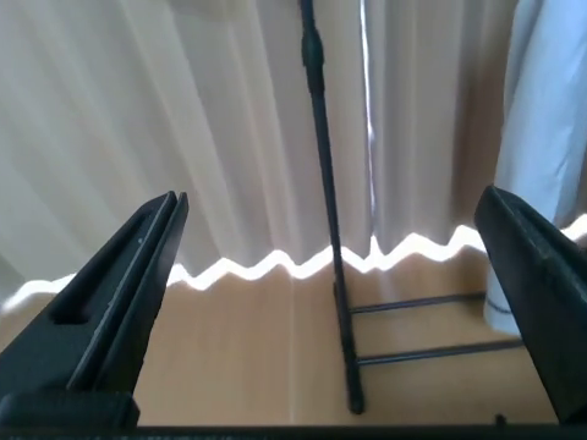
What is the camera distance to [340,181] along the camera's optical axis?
1117 millimetres

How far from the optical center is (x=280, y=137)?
3.239 ft

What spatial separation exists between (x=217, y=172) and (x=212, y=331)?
554 mm

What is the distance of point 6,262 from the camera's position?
4.901 ft

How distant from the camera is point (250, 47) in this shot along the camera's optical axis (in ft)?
2.831

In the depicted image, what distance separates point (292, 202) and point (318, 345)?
0.442m

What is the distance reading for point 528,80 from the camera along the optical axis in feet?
1.529

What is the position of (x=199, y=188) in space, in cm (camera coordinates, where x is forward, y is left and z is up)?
(119.6, 27.8, 9.2)

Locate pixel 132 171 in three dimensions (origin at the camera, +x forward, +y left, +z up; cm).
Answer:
(115.6, 46.2, 13.9)

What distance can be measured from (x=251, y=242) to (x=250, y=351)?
13.55 inches

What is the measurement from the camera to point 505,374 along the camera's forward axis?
1029mm

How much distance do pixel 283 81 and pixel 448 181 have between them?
21.09 inches

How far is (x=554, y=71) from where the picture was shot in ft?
1.443

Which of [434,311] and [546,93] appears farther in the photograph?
[434,311]

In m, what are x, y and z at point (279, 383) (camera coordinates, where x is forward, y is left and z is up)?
(1.163, 0.041, -0.476)

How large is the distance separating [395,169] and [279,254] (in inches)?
20.39

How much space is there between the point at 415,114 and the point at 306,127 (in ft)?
0.877

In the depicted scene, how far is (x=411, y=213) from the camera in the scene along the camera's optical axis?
1189mm

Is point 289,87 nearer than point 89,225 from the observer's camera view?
Yes

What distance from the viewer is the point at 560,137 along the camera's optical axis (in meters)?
0.484

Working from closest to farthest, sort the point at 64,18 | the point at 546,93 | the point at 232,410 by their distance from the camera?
the point at 546,93
the point at 64,18
the point at 232,410

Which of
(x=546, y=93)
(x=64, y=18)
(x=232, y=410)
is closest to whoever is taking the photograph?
(x=546, y=93)

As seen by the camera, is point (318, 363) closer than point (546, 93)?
No
